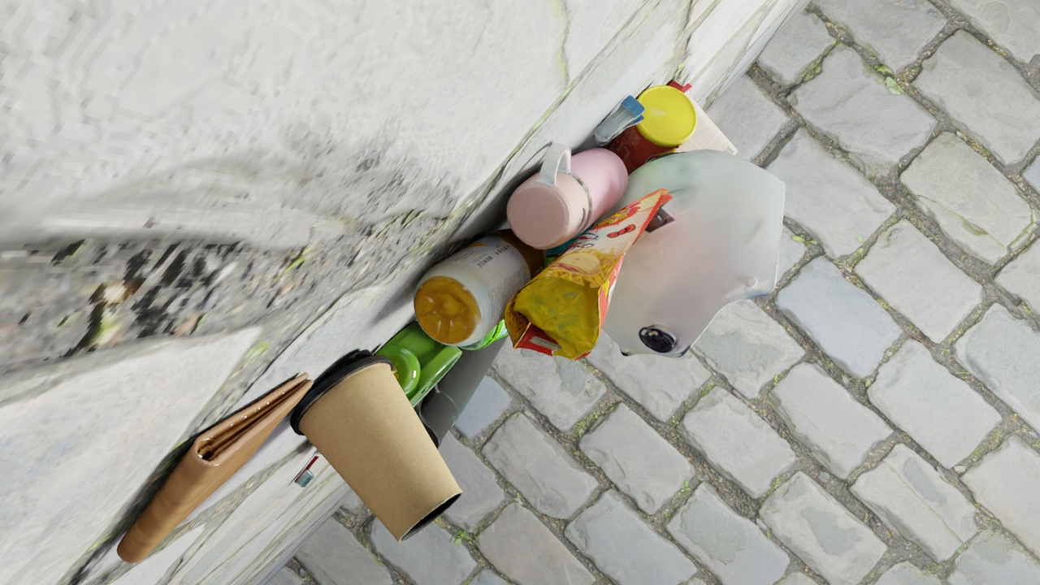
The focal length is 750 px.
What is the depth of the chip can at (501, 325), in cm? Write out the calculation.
Edges: (559, 253), (469, 350)
True span parallel to the image plane ≈ 14.2 cm
Span in pixels = √((559 − 469)² + (350 − 253)²) = 132 px
Depth = focal length × true span ÷ span in pixels = 750 × 14.2 ÷ 132 = 80.7 cm
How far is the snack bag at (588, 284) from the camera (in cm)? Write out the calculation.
Edges: (517, 348), (671, 195)
True span parallel to the image plane ≈ 18.9 cm
Span in pixels = √((671 − 517)² + (348 − 195)²) = 217 px
Depth = focal length × true span ÷ span in pixels = 750 × 18.9 ÷ 217 = 65.3 cm
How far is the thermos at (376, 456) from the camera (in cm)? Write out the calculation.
Edges: (321, 375), (447, 508)
True span parallel to the image plane ≈ 14.4 cm
Span in pixels = √((447 − 321)² + (508 − 375)²) = 183 px
Depth = focal length × true span ÷ span in pixels = 750 × 14.4 ÷ 183 = 59.0 cm
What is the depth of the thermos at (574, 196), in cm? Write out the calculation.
Edges: (603, 148), (526, 244)
True span parallel to the image plane ≈ 11.2 cm
Span in pixels = √((603 − 526)² + (244 − 148)²) = 123 px
Depth = focal length × true span ÷ span in pixels = 750 × 11.2 ÷ 123 = 68.3 cm
